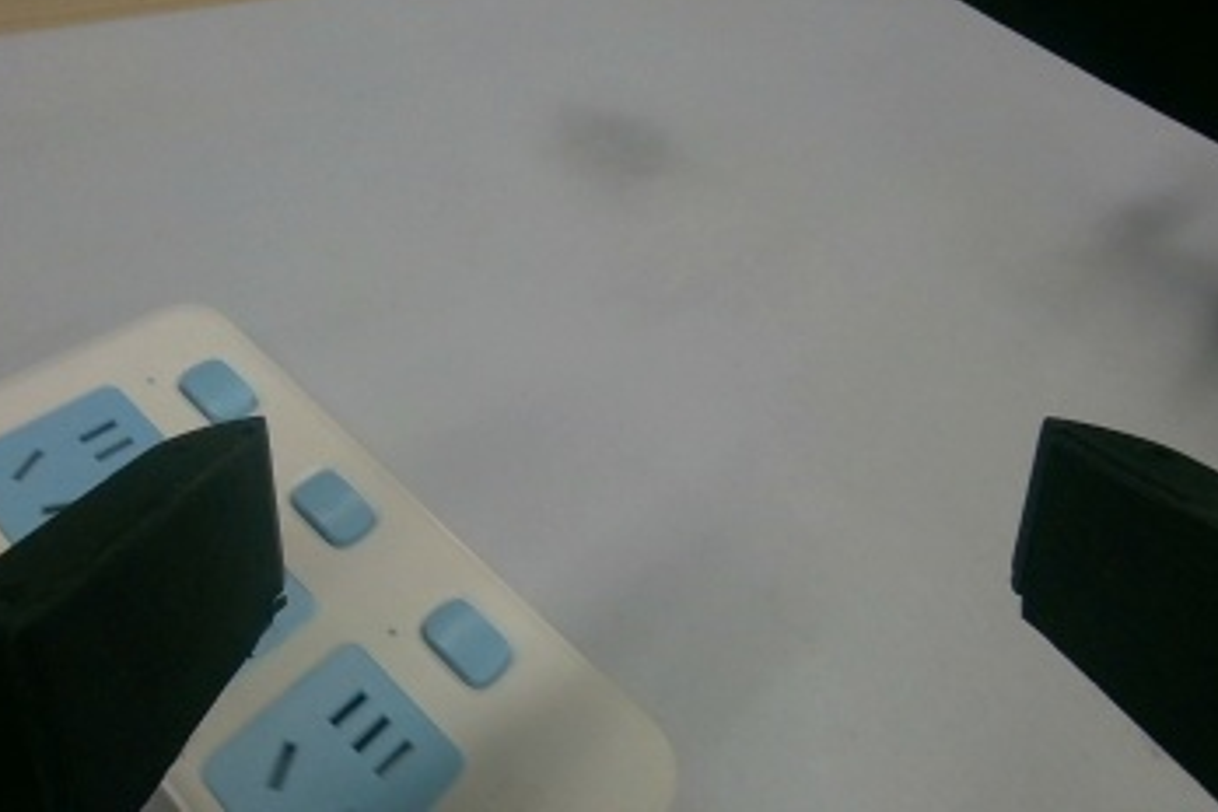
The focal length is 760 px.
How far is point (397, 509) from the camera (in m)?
0.177
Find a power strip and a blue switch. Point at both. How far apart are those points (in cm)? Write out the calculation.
Power strip: at (414, 701), depth ~ 15.0 cm
Blue switch: at (467, 642), depth ~ 15.9 cm
Gap in the image plane ~ 1.3 cm
Depth gap = 15.9 - 15.0 = 0.9 cm
Straight-line distance = sqrt(gap in the image plane**2 + depth gap**2) = sqrt(1.3**2 + 0.9**2) = 1.6 cm
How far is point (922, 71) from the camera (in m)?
0.452
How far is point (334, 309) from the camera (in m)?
0.243
